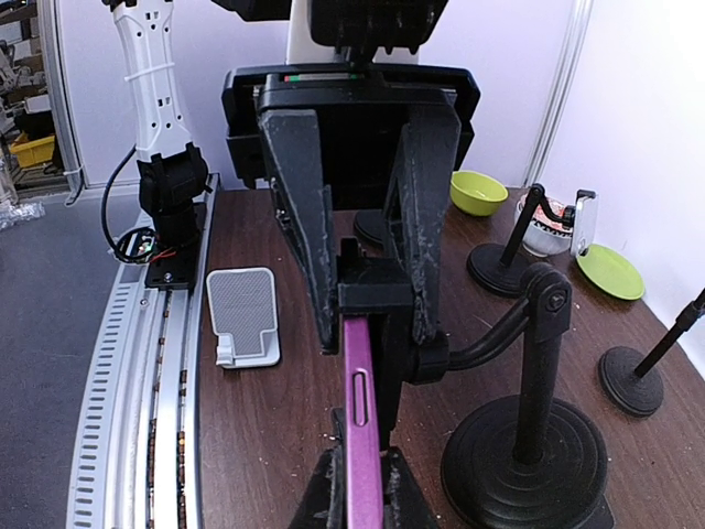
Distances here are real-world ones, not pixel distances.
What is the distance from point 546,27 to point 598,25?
4.72 inches

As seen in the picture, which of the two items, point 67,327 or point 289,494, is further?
point 67,327

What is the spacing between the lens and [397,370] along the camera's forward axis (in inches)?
4.76

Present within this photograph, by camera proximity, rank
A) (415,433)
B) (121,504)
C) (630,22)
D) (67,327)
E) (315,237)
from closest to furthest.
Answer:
1. (315,237)
2. (121,504)
3. (415,433)
4. (67,327)
5. (630,22)

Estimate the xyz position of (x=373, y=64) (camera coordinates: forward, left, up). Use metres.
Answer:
(0.130, -0.006, 0.076)

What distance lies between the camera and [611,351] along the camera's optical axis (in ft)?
1.361

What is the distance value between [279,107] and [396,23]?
0.049 meters

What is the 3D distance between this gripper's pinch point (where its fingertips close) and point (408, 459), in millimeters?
260

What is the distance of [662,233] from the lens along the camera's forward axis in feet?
1.692

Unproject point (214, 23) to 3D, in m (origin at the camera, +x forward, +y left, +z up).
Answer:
(0.505, 0.239, 0.397)

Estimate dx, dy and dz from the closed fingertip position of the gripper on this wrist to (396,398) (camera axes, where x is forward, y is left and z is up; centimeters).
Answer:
(3.4, -1.2, 0.6)

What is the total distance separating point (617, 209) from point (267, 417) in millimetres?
716

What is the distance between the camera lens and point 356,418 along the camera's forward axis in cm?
8.1

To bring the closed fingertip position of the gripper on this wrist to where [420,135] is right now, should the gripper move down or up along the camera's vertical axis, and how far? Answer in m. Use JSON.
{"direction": "up", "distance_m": 0.097}

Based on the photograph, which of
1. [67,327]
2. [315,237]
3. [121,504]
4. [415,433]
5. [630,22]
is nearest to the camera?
[315,237]

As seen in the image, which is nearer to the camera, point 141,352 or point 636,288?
point 141,352

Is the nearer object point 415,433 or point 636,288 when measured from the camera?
point 415,433

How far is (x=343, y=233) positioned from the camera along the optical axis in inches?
22.76

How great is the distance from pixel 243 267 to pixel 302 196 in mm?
403

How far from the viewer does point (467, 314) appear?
46.8 centimetres

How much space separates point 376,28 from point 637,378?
50.7 centimetres

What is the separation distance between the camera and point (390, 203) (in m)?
0.147

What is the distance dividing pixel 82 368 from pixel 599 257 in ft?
2.674

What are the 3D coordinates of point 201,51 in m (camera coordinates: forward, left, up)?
(0.528, 0.266, 0.358)

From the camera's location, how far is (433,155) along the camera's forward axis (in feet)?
0.388

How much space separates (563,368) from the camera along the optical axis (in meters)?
0.409

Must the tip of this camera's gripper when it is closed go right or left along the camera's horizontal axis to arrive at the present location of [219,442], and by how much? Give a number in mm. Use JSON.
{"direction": "left", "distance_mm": 129}
